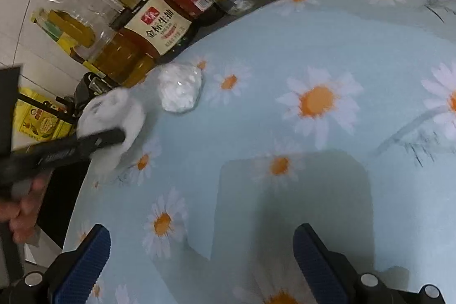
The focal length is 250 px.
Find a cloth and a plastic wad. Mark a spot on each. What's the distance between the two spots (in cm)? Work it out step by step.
Cloth: at (112, 108), depth ≈ 26.0 cm
Plastic wad: at (180, 87), depth ≈ 24.0 cm
Difference across the image ≈ 7.7 cm
Depth difference = 26.0 - 24.0 = 2.0 cm
Distance = √(difference across the image² + depth difference²) = √(7.7² + 2.0²) = 8.0 cm
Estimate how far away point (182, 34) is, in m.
0.347
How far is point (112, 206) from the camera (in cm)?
30.1
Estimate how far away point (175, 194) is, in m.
0.222
